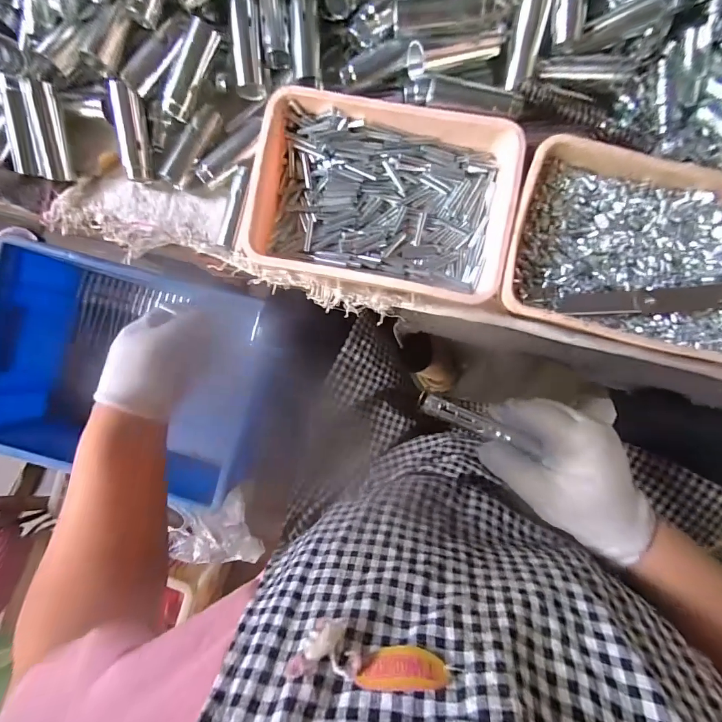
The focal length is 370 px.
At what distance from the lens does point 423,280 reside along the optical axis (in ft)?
1.008

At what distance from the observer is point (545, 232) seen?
0.302 meters

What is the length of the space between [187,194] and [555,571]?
0.400 m

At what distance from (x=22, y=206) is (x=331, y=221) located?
27.8 centimetres

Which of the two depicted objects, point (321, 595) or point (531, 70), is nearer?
point (321, 595)

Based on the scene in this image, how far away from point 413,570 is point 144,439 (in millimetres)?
246

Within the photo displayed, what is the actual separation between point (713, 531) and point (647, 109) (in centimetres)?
42.4

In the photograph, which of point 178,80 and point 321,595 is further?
point 178,80

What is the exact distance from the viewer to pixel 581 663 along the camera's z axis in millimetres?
180

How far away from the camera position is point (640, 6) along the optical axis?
0.906ft

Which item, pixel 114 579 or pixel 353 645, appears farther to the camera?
pixel 114 579

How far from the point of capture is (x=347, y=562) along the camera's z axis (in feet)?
0.755

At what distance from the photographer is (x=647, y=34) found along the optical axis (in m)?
0.294

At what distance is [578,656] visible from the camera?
184mm

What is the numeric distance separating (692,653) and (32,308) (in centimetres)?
82.6

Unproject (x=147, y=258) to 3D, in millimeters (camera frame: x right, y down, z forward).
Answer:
(-277, -133, 482)

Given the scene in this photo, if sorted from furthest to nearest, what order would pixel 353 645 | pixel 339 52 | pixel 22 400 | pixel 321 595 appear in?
pixel 22 400
pixel 339 52
pixel 321 595
pixel 353 645

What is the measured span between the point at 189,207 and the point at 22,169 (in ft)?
0.459

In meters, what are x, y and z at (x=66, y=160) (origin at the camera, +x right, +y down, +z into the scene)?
(-0.250, -0.170, 0.316)

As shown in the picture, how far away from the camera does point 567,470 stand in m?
0.267

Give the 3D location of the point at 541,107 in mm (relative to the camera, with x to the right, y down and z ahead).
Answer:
(140, -198, 290)

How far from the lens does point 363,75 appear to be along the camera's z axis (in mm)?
291

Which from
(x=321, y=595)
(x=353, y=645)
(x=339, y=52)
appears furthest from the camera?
(x=339, y=52)
